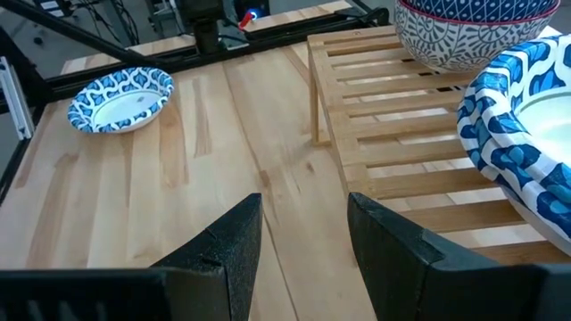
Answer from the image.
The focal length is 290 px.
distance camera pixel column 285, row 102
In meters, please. Relative to the camera, pixel column 285, row 102 sits at a depth of 0.540 m.
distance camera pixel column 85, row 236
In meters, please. Relative to the camera, pixel column 85, row 236 sits at a depth of 0.383 m.
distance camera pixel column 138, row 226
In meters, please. Relative to the camera, pixel column 138, row 226 sits at a depth of 0.387 m.
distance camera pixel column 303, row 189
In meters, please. Relative to the camera, pixel column 303, row 189 sits at a depth of 0.403 m.
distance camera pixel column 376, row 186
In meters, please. Relative to the camera, pixel column 376, row 186 sits at a depth of 0.193 m.
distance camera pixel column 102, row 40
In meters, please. Relative to the camera, pixel column 102, row 40 sits at a depth of 0.593 m.
